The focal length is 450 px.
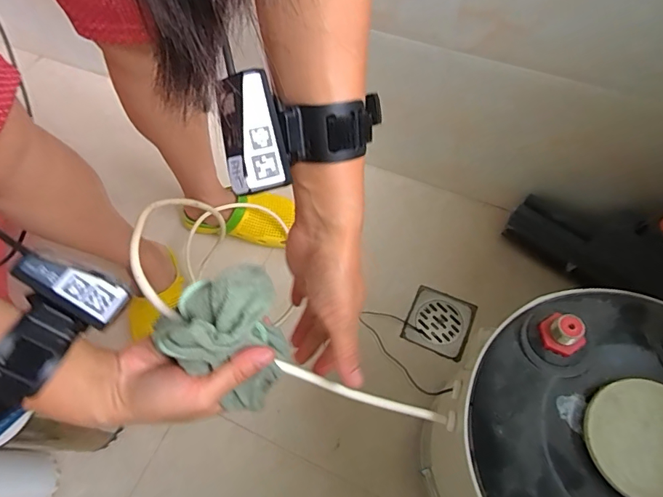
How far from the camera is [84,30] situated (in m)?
0.474

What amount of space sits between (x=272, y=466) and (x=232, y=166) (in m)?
0.549

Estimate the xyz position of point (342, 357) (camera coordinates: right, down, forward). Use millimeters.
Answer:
(8, 77, 313)

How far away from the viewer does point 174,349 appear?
284mm

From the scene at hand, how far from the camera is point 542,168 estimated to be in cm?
70.5

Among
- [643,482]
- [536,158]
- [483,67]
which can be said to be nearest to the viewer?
[643,482]

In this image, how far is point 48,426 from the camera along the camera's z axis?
545 millimetres

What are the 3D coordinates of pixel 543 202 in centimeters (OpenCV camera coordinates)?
(34.9, -7.6, 73.4)

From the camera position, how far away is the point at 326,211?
0.293 meters

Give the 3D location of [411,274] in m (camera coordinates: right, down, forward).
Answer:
(0.144, 0.046, 0.801)

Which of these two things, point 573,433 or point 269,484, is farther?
point 269,484

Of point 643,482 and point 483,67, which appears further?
point 483,67

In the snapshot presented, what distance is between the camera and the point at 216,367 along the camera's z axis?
0.990 feet

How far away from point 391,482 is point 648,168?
0.562 meters

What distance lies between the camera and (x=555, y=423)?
0.330m

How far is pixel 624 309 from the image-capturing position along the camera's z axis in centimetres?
36.0

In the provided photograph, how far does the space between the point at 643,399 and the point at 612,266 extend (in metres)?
0.407

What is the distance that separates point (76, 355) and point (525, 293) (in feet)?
2.210

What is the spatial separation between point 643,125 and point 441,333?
1.331ft

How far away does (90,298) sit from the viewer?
0.966 ft

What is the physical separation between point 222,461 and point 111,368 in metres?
0.452

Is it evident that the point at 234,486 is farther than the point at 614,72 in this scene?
Yes

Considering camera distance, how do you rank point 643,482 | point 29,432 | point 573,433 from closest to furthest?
point 643,482 → point 573,433 → point 29,432
